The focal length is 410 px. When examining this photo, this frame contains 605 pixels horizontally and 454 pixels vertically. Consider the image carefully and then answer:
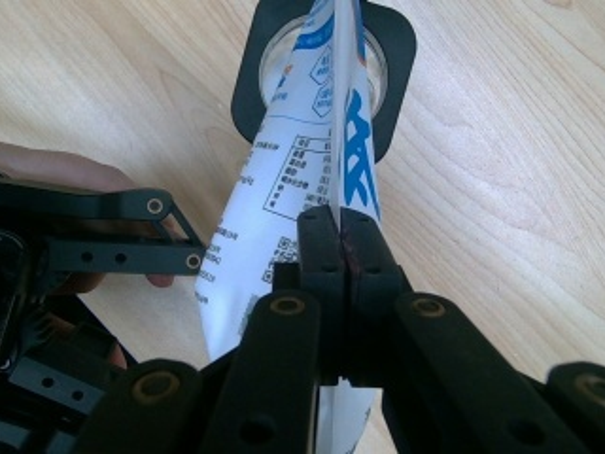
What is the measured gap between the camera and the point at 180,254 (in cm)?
13.8

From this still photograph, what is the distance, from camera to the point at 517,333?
0.27 meters

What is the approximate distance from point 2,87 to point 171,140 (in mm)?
113

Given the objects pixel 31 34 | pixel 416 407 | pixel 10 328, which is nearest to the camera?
pixel 416 407

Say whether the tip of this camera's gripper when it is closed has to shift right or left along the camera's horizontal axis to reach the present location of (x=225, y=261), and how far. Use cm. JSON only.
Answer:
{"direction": "left", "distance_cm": 3.2}

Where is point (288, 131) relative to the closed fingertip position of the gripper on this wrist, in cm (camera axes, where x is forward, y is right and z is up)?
(2.8, -1.2, 3.9)

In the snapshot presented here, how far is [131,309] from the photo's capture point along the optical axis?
0.885 feet

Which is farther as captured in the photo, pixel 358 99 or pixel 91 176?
pixel 91 176

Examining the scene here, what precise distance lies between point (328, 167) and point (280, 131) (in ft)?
0.07

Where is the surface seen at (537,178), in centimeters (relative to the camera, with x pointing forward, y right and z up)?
(26.7, 15.2, 3.1)

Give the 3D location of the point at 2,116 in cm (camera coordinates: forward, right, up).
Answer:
(26.0, -19.3, 7.1)

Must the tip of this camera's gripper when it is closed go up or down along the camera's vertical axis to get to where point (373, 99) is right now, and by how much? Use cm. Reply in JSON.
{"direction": "up", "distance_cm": 6.4}

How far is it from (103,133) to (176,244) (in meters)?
0.16

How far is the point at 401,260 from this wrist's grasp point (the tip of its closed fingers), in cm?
16.8

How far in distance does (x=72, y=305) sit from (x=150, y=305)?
0.06 m

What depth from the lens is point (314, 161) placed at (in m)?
0.14

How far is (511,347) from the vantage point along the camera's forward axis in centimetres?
27.5

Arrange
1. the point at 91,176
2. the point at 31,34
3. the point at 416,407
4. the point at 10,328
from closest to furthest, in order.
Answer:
the point at 416,407 < the point at 10,328 < the point at 91,176 < the point at 31,34

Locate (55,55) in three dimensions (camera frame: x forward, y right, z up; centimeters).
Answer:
(25.7, -15.7, 10.9)

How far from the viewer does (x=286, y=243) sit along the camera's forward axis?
132 millimetres

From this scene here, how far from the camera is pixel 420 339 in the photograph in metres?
0.07

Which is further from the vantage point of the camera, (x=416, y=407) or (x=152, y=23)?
(x=152, y=23)

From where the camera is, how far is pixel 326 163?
0.13m

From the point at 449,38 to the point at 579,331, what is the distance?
0.21 meters

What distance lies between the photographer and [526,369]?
0.906 ft

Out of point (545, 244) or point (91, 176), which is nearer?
point (91, 176)
